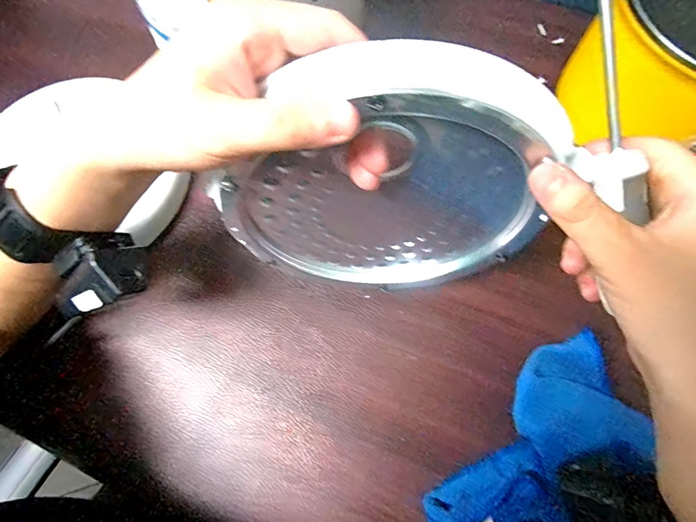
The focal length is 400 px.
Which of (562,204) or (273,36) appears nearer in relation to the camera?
(273,36)

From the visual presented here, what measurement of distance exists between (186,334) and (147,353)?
0.034 meters

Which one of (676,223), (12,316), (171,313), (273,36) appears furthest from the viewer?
(171,313)

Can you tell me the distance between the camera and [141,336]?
325mm

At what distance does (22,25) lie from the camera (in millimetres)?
472

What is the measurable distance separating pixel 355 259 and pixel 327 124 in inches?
5.75

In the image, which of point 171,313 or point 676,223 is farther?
point 171,313

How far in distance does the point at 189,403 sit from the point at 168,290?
97mm

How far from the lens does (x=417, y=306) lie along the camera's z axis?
339mm

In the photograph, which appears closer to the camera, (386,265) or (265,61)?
(265,61)

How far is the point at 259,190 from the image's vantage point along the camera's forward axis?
21.9 centimetres

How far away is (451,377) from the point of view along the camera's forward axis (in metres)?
0.328

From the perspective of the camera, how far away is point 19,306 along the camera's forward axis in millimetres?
263

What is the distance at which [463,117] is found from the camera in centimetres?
16.5

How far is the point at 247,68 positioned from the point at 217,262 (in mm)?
225

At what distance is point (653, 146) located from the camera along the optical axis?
0.670ft

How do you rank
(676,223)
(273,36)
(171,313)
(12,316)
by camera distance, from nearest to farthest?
(273,36)
(676,223)
(12,316)
(171,313)

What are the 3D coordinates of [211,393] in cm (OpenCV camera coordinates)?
(-10.9, 10.5, 31.4)

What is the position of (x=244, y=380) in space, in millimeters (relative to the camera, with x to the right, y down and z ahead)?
(-84, 96, 318)

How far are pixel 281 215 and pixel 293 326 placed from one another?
12.4 centimetres

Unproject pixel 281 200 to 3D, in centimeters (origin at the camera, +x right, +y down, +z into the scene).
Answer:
(-3.9, -3.5, 22.9)

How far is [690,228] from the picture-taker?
0.585 feet

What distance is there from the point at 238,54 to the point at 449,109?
86 millimetres
